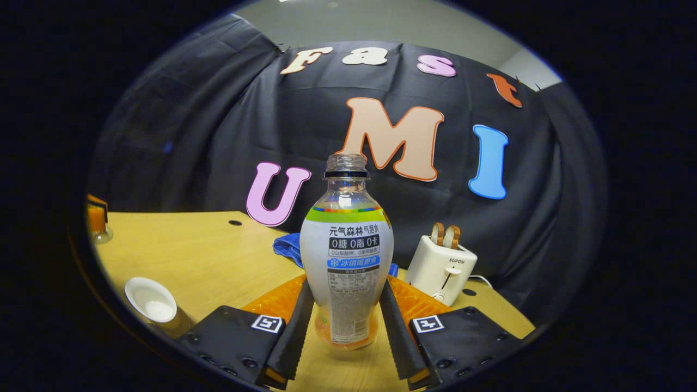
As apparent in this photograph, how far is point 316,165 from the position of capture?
668 millimetres

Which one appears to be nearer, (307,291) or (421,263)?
(307,291)

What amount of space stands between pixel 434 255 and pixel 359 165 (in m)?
0.31

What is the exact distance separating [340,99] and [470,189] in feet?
2.16

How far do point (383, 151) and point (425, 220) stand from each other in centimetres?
31.2

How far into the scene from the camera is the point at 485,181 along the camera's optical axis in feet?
1.57

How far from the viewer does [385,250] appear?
3.79 inches

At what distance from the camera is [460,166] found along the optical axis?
0.51 meters

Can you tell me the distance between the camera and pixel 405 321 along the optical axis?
69 mm

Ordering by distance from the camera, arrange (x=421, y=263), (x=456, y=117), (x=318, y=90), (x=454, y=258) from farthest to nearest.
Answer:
(x=318, y=90)
(x=456, y=117)
(x=421, y=263)
(x=454, y=258)

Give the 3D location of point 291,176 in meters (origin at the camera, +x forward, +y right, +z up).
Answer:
(0.700, -0.248, 0.116)

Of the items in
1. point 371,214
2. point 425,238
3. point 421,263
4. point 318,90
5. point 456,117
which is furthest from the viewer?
point 318,90

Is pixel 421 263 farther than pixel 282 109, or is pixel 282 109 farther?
pixel 282 109

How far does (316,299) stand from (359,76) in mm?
896

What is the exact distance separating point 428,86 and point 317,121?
1.717ft

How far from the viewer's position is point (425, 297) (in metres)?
0.09

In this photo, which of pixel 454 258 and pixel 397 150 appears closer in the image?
pixel 454 258

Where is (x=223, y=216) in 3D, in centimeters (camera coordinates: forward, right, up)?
(67.1, -60.3, -8.7)

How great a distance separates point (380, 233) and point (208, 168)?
1.03 m

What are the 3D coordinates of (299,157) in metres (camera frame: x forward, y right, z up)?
(0.692, -0.210, 0.204)

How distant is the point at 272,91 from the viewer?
0.73 m

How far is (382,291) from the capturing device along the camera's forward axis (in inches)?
4.49

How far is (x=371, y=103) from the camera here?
0.60m
